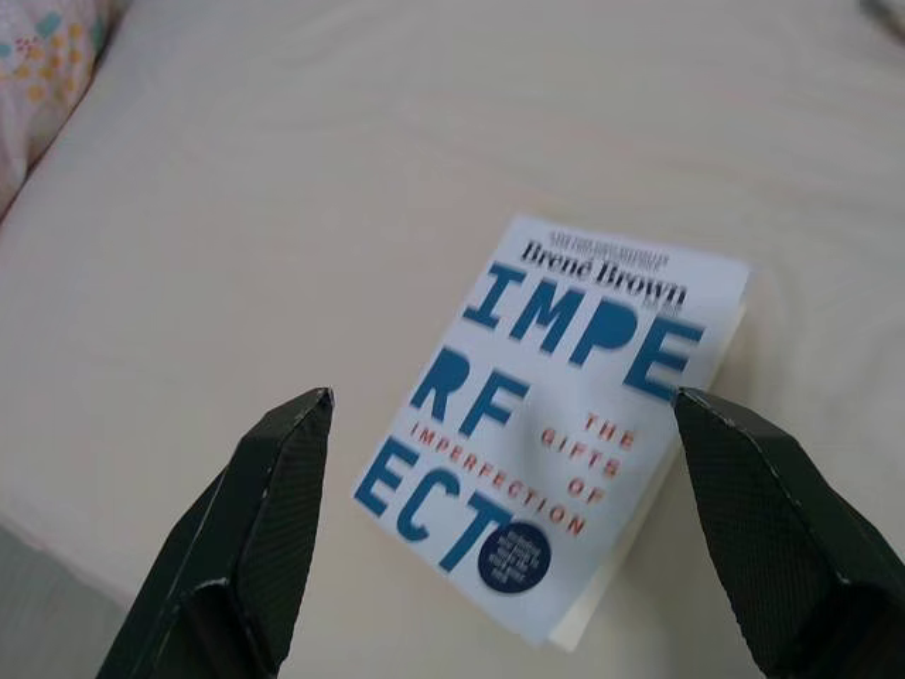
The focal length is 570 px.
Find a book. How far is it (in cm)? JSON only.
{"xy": [516, 470], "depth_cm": 29.6}
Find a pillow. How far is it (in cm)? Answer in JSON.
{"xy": [51, 38], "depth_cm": 72.4}
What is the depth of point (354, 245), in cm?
43.9
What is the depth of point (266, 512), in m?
0.074
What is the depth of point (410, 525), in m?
0.310
